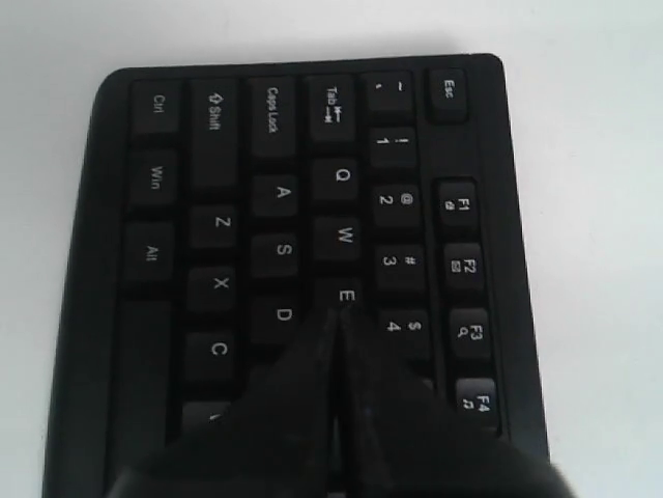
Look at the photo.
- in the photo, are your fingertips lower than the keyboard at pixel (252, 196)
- Yes
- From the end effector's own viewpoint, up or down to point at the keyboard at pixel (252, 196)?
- Up
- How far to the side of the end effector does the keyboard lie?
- 26 millimeters to the left
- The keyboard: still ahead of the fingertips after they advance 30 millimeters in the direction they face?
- Yes
